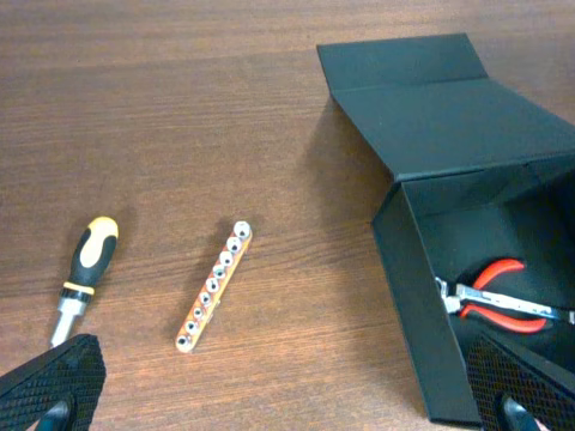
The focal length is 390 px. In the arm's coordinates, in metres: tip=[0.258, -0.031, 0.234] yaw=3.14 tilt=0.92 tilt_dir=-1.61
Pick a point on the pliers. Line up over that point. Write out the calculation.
Pliers: pixel (467, 293)
Where the gripper would land: (271, 391)
Error right in the picture ≈ 0.172 m
Error up in the picture ≈ 0.079 m
Picture right, in the arm's axes = (cos(yaw), sin(yaw)) = (cos(3.14), sin(3.14)) = (-1.000, 0.002)
Picture up, in the arm's axes = (-sin(yaw), cos(yaw)) = (-0.002, -1.000)
Move = error right * picture right + error up * picture up = 0.172 * (-1.000, 0.002) + 0.079 * (-0.002, -1.000) = (-0.172, -0.079) m
Target = tip + move = (0.258, -0.031) + (-0.172, -0.079) = (0.086, -0.110) m
Length of the move = sqrt((-0.172)^2 + (-0.079)^2) = 0.189 m
Lined up to begin with (within 0.02 m)? 0.189 >= 0.02, so no
